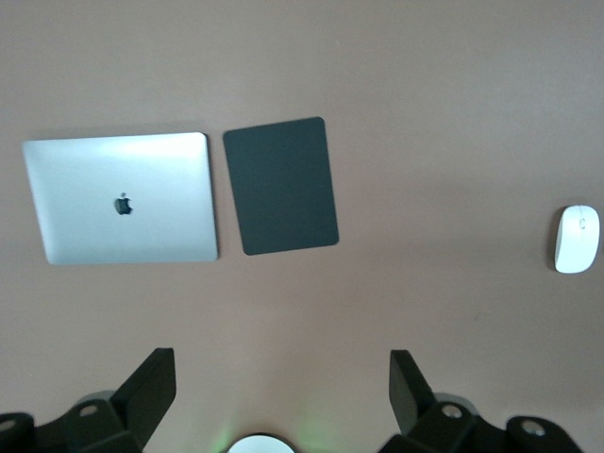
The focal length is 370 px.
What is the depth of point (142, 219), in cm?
61.2
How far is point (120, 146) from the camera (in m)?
0.586
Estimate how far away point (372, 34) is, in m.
0.539
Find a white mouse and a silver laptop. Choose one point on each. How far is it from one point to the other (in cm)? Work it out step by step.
White mouse: at (578, 241), depth ~ 57.2 cm
Silver laptop: at (118, 198), depth ~ 60.5 cm
Difference in the image plane ~ 74.5 cm
Depth difference = 60.5 - 57.2 = 3.3 cm
Total distance = sqrt(difference in the image plane**2 + depth difference**2) = sqrt(74.5**2 + 3.3**2) = 74.6 cm
